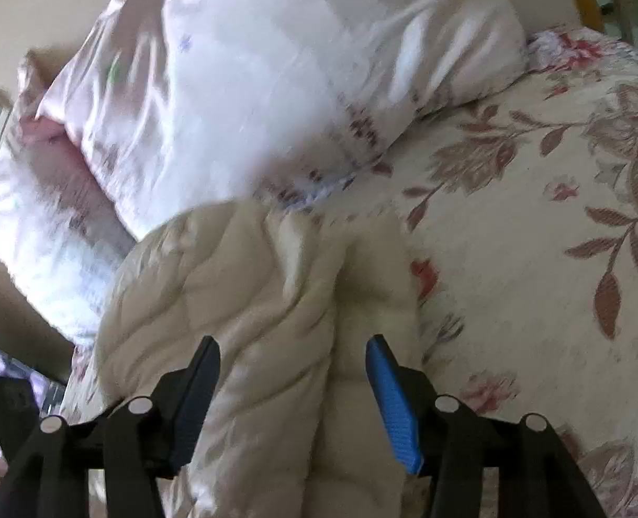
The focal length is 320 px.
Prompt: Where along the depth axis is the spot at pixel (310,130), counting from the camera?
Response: ~0.258 meters

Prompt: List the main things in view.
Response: Pillows, beige quilted fabric, floral bedding, black gripper fingers

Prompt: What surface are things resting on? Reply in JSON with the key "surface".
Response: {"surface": "bed"}

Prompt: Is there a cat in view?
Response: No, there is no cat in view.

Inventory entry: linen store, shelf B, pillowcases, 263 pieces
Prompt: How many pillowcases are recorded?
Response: 263 pieces

